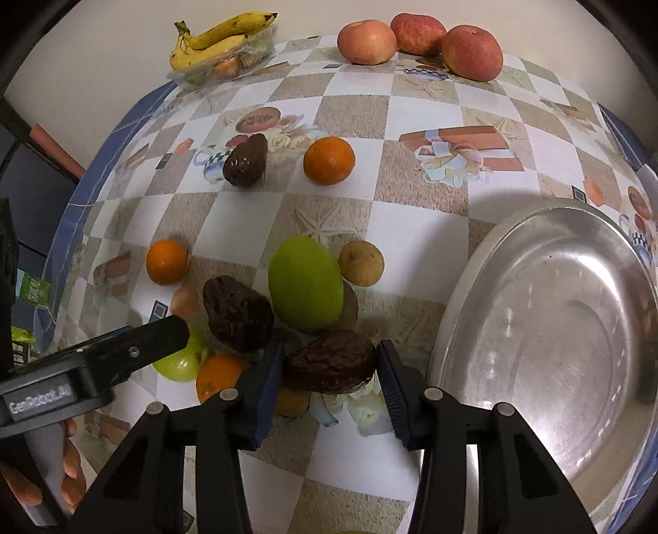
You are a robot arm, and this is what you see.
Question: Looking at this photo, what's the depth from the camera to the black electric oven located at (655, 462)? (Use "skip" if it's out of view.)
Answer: skip

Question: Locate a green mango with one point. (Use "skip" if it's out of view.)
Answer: (304, 284)

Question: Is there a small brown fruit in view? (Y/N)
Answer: Y.

